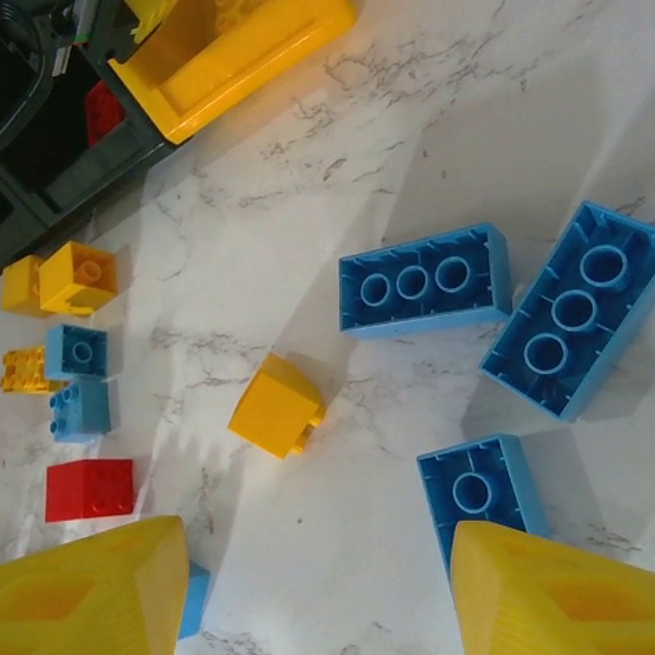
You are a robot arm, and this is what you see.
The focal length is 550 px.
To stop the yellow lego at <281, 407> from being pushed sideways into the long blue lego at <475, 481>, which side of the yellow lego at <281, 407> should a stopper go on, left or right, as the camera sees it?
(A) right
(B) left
(A)
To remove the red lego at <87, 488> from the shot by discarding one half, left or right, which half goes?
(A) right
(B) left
(B)
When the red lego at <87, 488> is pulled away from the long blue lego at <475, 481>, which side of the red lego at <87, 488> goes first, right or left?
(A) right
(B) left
(B)
